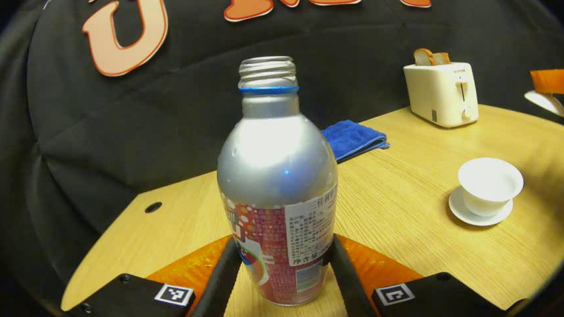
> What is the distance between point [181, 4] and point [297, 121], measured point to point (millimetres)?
around 527 mm
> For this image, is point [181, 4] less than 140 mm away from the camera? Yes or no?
no
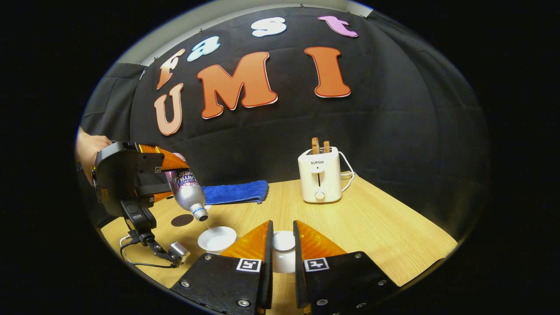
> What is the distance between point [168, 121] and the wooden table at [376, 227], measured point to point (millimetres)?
around 973 mm
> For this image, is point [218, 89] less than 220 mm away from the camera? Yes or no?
no
